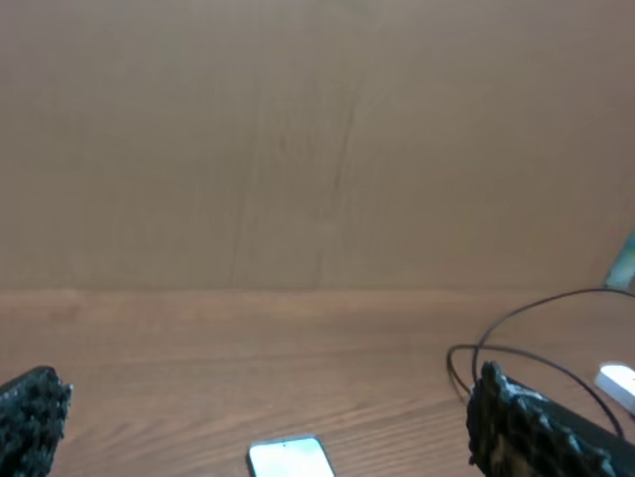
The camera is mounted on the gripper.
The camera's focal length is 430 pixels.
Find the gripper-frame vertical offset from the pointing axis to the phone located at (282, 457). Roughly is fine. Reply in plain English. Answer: The gripper's vertical error to the phone located at (282, 457), expressed in its own frame, is 12 in down.
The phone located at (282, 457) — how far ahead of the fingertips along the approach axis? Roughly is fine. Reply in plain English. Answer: The forward distance from the fingertips along the tool axis to the phone located at (282, 457) is 8 in.
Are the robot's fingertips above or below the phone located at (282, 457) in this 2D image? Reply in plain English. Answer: In the 2D image, the robot's fingertips are above the phone located at (282, 457).
